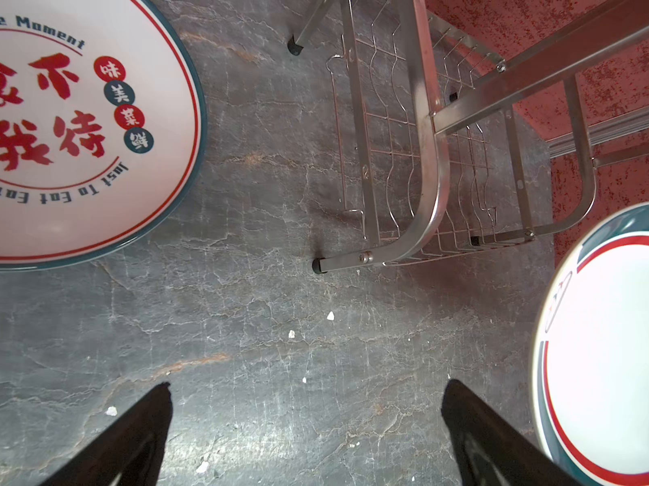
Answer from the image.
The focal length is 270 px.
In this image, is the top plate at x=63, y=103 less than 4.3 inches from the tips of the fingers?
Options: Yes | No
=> No
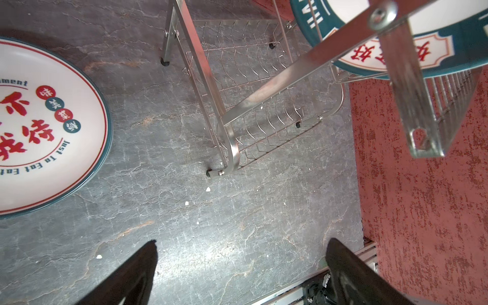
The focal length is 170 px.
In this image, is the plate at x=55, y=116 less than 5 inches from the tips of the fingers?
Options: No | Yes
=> No
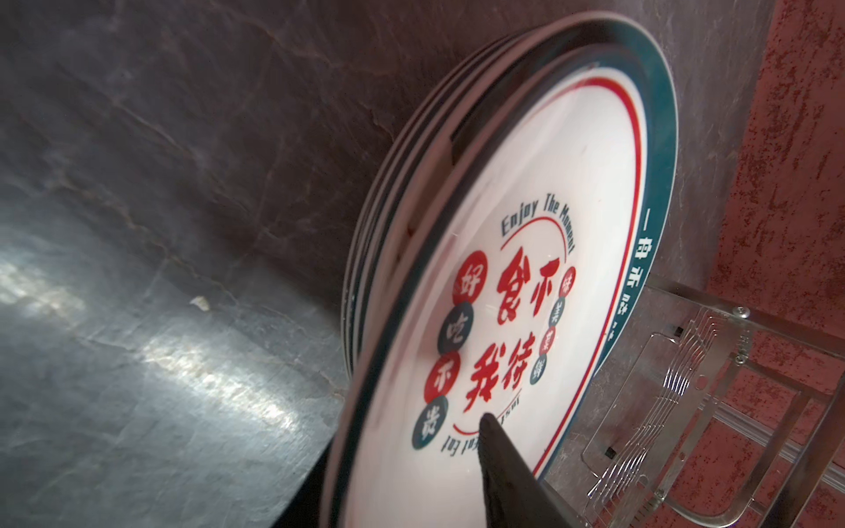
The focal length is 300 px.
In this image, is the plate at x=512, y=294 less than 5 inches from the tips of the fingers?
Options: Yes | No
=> Yes
